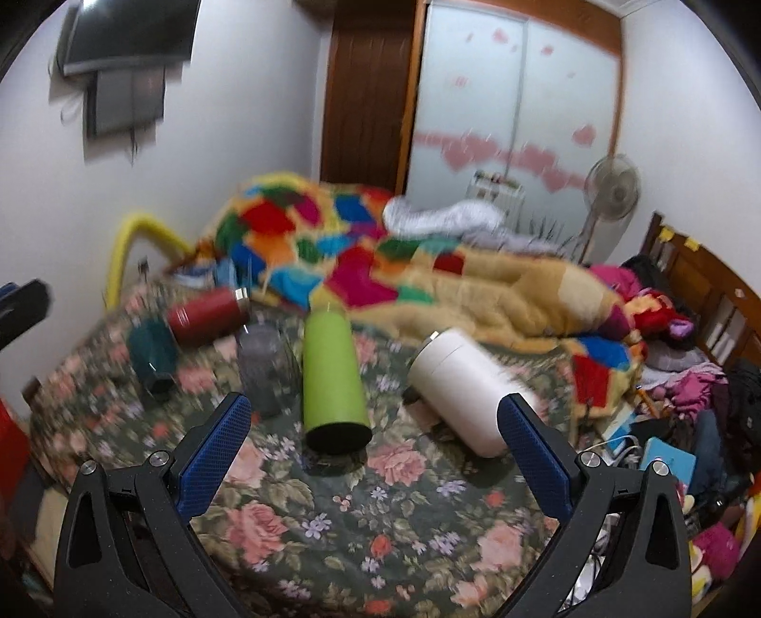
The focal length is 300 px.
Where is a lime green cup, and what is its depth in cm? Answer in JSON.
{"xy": [332, 375], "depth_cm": 28.5}
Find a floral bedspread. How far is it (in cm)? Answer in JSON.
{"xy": [332, 537], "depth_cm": 20.6}
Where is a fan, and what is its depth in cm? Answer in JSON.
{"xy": [608, 189], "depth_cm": 112.0}
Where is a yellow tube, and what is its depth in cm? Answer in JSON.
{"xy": [124, 251], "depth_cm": 93.3}
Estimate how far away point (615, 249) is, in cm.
137.6
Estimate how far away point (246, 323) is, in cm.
41.7
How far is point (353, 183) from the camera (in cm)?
265.5
